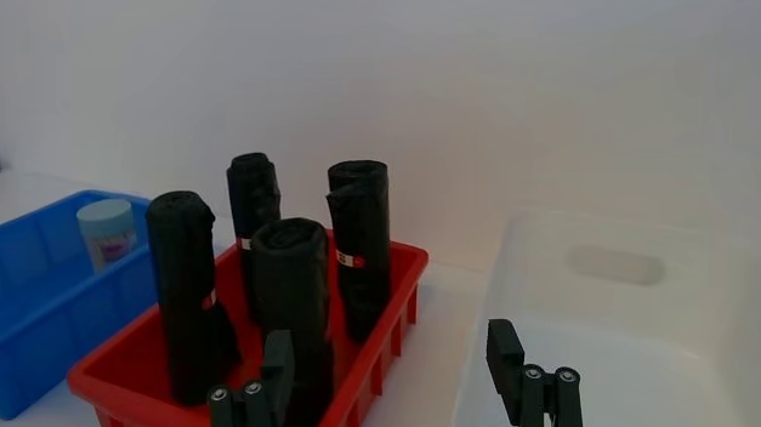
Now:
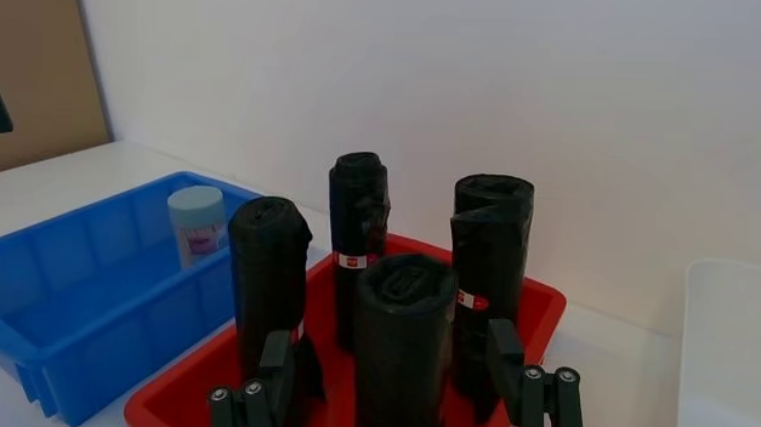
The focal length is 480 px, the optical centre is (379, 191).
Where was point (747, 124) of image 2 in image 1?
[541, 109]
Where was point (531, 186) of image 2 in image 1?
[384, 165]
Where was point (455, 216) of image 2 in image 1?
[330, 194]
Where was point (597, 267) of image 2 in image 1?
[459, 232]
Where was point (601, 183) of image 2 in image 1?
[452, 164]
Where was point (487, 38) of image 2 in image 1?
[351, 53]
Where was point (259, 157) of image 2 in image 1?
[161, 171]
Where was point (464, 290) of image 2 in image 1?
[343, 253]
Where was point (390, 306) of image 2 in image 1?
[275, 251]
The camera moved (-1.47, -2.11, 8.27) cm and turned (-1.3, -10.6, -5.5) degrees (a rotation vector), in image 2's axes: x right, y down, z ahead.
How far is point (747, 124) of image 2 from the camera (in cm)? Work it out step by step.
Same point in image 1: (541, 109)
Lens distortion: small
Corrected for the turn = (541, 109) rotated by (1.3, 10.6, 5.5) degrees = (657, 112)
Parallax in x = 657 - 747 = -90 px
Pixels from centre = 657 - 379 = 278 px
Depth = (focal length × move right - pixels from centre × move ahead) / parallax = (480 × (-1.47) - 278 × 8.27) / (-90) = (-705.6 - 2299.06) / (-90) = -3004.66 / (-90) = 33.4 cm
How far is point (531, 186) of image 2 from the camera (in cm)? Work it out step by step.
Same point in image 1: (384, 165)
Lens distortion: small
Corrected for the turn = (384, 165) rotated by (1.3, 10.6, 5.5) degrees = (477, 158)
Parallax in x = 477 - 531 = -54 px
Pixels from centre = 477 - 379 = 98 px
Depth = (focal length × move right - pixels from centre × move ahead) / parallax = (480 × (-1.47) - 98 × 8.27) / (-54) = (-705.6 - 810.46) / (-54) = -1516.06 / (-54) = 28.1 cm
